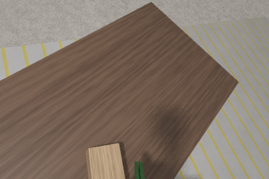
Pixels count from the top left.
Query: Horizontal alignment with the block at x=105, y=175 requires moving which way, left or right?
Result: Left
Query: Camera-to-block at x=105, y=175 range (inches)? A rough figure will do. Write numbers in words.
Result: Eight inches
